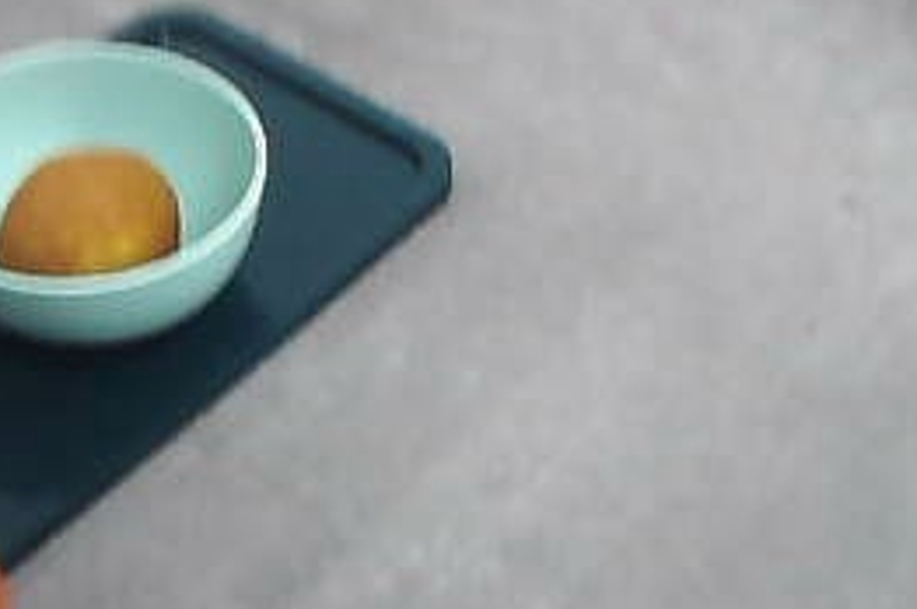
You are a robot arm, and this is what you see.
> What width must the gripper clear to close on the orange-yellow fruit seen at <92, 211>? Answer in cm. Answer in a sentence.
The real width of the orange-yellow fruit seen at <92, 211> is roughly 5.7 cm.
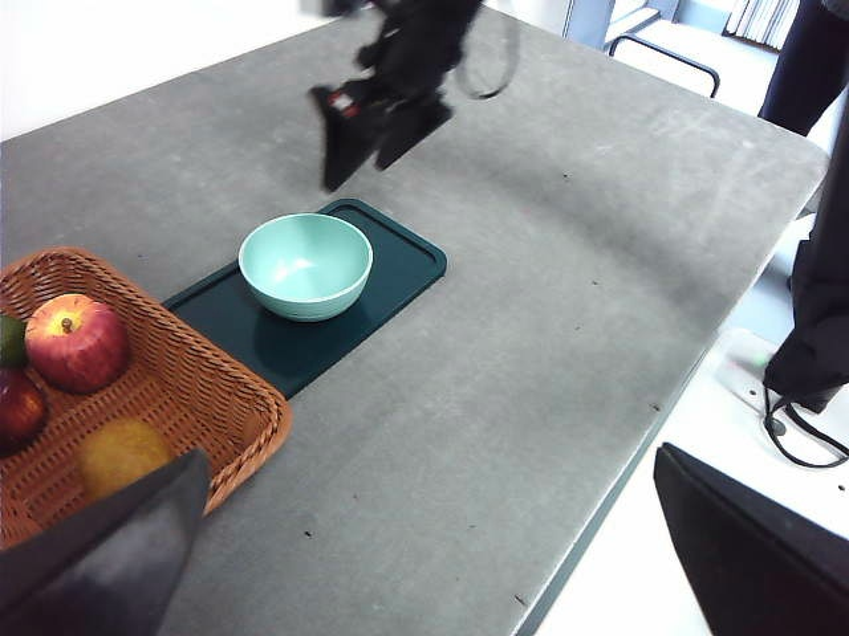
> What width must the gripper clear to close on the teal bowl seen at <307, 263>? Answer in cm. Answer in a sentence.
The real width of the teal bowl seen at <307, 263> is roughly 12.0 cm.
